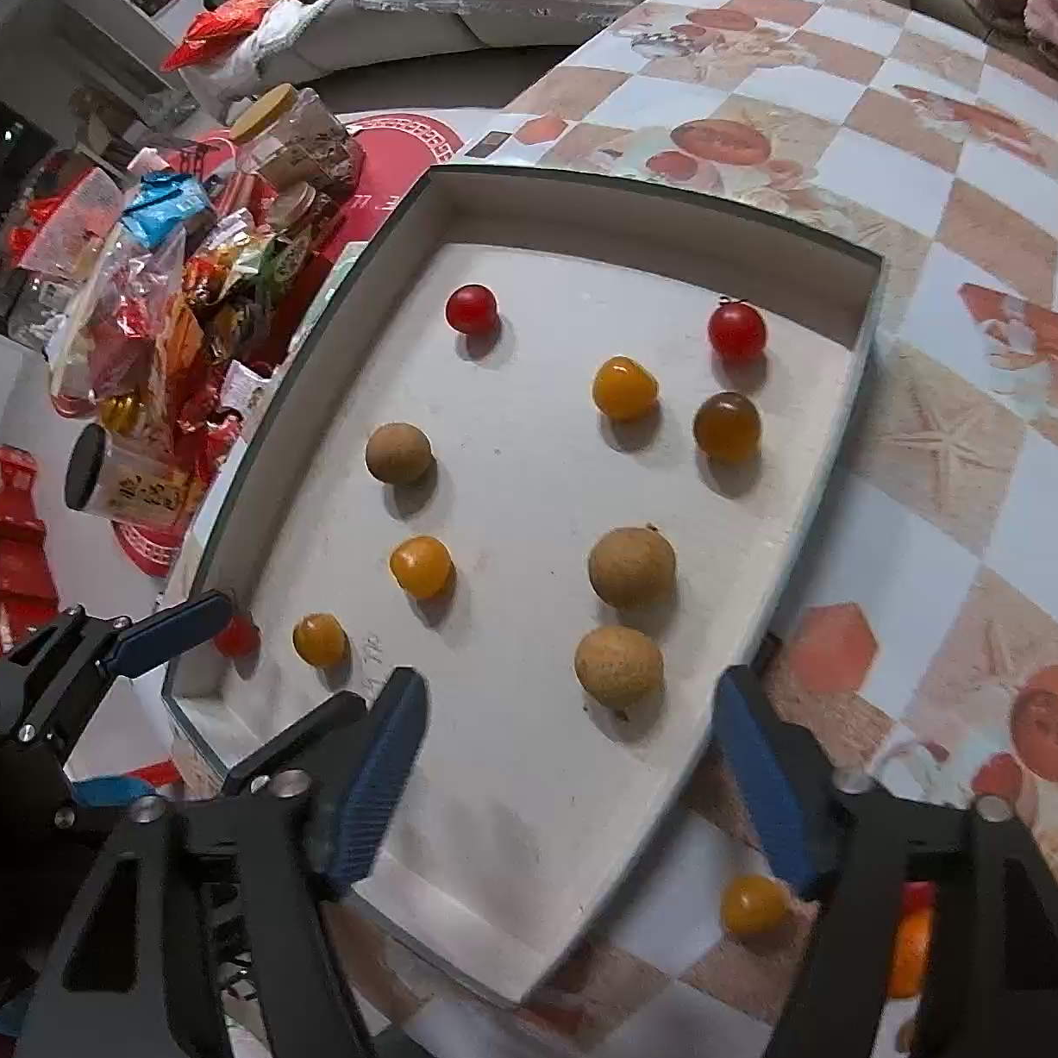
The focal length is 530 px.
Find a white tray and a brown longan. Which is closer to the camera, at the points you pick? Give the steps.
White tray: at (496, 867), depth ≈ 17.0 cm
Brown longan: at (619, 667), depth ≈ 14.9 cm
Depths: 14.9 < 17.0
Answer: brown longan
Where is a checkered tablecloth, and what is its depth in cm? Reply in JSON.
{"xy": [1014, 435], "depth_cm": 14.7}
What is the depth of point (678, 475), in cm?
17.8
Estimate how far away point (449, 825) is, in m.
0.177
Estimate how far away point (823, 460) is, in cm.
13.9
